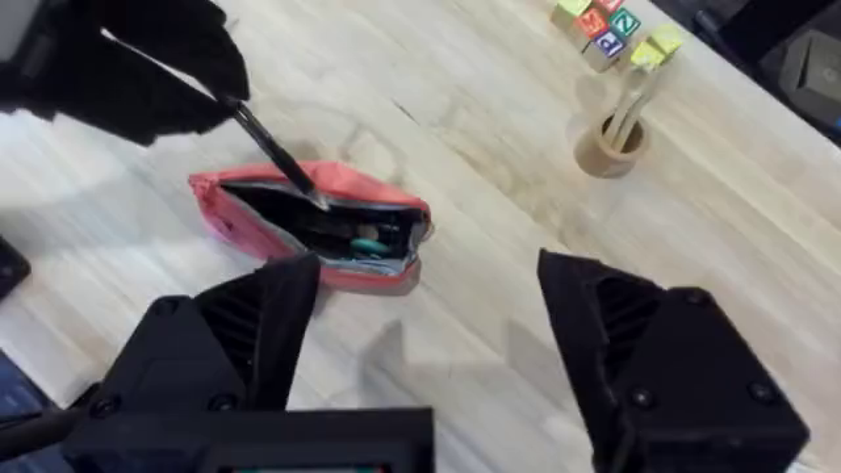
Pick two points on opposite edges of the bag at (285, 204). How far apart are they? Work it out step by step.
Real size ≈ 20.3 cm
Edge pixels: (207, 173), (417, 257)
Apparent size = √((417 − 207)² + (257 − 173)²) = 226 px
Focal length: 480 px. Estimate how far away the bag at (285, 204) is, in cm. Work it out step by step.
Distance from the camera = focal length × real size ÷ apparent size = 480 × 20.3 ÷ 226 = 43.1 cm
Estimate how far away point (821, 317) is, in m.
0.522
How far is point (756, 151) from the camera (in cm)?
55.8
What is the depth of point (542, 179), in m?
0.534
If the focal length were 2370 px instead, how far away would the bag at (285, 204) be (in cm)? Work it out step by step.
Distance from the camera = focal length × real size ÷ apparent size = 2370 × 20.3 ÷ 226 = 212.9 cm
